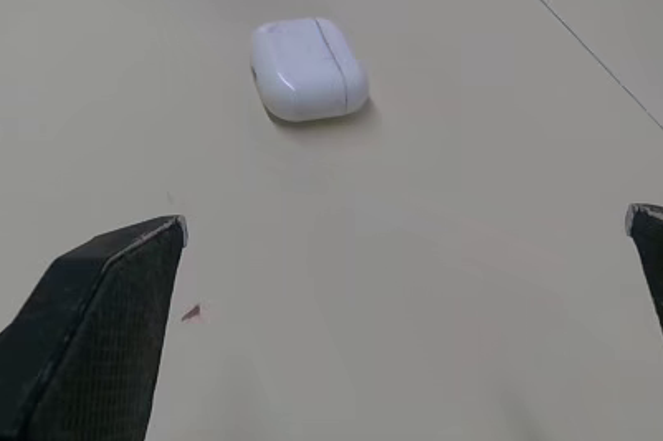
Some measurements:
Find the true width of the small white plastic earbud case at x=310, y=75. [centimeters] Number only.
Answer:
4
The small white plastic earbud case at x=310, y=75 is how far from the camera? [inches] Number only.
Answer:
10
